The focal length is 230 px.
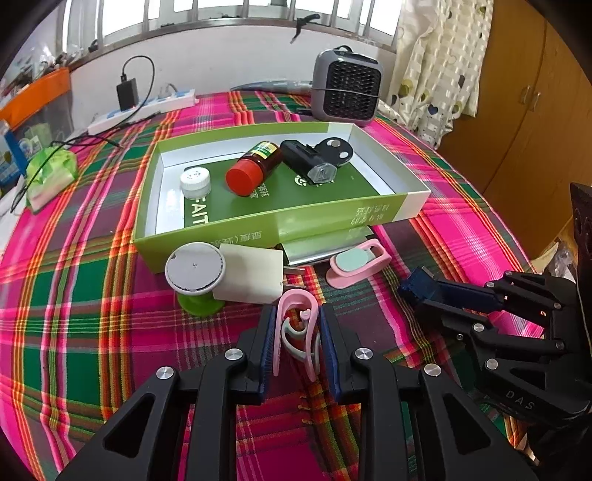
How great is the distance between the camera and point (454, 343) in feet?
0.42

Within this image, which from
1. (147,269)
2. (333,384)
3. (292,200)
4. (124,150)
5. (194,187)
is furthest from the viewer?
(124,150)

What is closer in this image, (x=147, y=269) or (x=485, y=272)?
(x=147, y=269)

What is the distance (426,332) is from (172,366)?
16.5 cm

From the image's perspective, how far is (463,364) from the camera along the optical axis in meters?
0.12

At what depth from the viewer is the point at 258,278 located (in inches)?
4.91

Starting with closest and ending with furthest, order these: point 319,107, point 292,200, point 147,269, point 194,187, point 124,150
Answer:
point 147,269 → point 194,187 → point 292,200 → point 124,150 → point 319,107

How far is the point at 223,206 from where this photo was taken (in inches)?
7.15

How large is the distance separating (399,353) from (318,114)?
348 millimetres

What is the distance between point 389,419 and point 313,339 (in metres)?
0.07

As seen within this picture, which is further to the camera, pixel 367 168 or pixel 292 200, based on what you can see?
pixel 367 168

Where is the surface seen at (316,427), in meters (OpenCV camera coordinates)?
(0.011, 0.094, 0.095)

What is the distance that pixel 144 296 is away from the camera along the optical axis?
0.418 feet

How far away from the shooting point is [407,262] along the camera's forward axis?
172 millimetres

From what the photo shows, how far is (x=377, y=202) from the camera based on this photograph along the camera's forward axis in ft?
0.54

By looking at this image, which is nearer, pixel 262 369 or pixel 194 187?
pixel 262 369

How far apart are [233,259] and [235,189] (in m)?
0.08

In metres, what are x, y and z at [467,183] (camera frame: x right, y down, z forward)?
(0.291, -0.117, 0.294)

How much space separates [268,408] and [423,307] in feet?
0.37

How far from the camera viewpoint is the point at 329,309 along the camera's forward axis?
110mm

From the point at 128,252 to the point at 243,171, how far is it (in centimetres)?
11.4

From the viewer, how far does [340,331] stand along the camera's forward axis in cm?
9.3

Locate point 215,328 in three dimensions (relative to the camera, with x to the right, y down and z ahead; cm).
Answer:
(-4.7, 4.5, 12.4)
